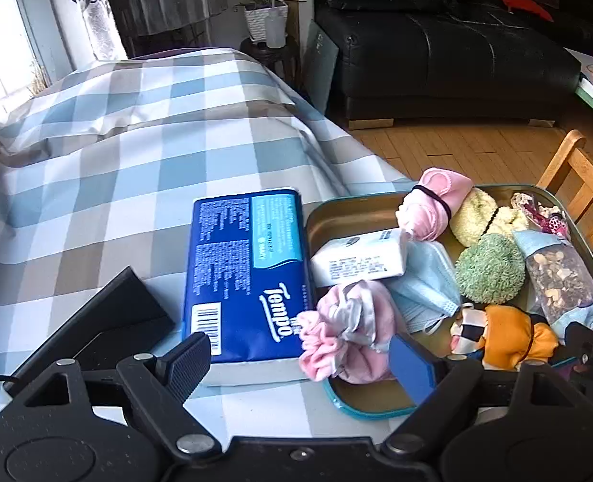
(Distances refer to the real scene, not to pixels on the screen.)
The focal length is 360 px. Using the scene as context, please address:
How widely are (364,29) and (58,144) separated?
2.610ft

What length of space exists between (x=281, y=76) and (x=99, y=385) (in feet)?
3.829

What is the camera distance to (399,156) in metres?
1.014

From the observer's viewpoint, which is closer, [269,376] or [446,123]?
[269,376]

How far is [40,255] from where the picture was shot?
353mm

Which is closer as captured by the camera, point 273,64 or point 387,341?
point 387,341

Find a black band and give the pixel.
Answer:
[437, 197]

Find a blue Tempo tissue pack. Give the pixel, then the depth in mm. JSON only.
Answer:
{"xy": [247, 274], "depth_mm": 255}

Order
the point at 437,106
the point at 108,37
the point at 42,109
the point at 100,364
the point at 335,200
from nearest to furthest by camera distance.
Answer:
1. the point at 100,364
2. the point at 335,200
3. the point at 42,109
4. the point at 108,37
5. the point at 437,106

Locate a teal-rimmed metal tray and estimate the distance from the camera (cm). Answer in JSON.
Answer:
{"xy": [349, 214], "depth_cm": 34.6}

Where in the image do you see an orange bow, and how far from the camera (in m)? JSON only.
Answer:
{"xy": [512, 336], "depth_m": 0.229}

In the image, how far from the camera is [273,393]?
25.5cm

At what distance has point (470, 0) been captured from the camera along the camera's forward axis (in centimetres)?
106.7

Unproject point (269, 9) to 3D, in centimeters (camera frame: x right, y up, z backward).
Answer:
(-8.1, 68.3, -89.2)

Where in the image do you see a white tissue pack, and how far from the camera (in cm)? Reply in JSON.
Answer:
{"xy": [361, 262], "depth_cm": 26.3}

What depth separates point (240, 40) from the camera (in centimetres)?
104.5

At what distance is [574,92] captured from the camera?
969mm

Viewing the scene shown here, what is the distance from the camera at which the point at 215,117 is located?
47.8cm

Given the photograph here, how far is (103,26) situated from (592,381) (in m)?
1.056

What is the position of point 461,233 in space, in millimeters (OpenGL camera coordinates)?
(154, 8, -310)

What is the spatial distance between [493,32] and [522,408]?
1.266 meters

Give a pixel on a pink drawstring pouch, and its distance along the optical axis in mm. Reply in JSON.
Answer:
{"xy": [354, 331], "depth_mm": 215}

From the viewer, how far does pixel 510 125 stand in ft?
3.713
